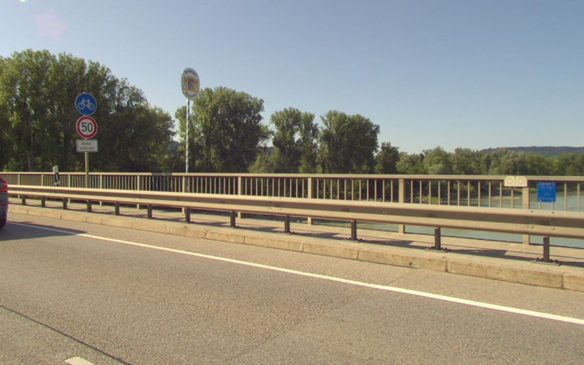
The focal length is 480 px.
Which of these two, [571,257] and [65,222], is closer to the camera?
[571,257]

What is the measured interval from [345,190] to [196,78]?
17.1 feet

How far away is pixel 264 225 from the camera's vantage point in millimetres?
9416

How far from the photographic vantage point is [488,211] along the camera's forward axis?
624cm

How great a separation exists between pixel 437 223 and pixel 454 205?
33 centimetres

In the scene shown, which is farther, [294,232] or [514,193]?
[294,232]

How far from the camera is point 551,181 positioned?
7275 millimetres

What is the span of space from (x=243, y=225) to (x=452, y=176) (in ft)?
12.9

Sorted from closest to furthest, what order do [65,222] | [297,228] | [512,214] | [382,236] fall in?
1. [512,214]
2. [382,236]
3. [297,228]
4. [65,222]

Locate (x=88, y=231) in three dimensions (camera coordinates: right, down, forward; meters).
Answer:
(-4.42, 1.03, 10.02)

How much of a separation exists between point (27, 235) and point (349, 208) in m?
6.70

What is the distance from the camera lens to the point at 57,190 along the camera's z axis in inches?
506

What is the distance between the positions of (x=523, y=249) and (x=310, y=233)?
3.22 m

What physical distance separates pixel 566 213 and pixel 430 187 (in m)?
2.56

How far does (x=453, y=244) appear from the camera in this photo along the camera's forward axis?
7409 mm

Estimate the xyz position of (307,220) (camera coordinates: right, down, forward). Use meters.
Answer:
(0.29, 0.72, 9.59)

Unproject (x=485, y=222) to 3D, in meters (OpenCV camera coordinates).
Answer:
(2.42, 0.48, 6.31)

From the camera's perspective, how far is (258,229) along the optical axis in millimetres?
9099

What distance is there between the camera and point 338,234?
8264 millimetres

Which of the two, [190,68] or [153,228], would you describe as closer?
[153,228]

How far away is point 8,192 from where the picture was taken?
9730mm

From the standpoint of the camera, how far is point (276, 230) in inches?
345

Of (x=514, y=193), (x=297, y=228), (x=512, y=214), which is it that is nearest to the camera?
(x=512, y=214)
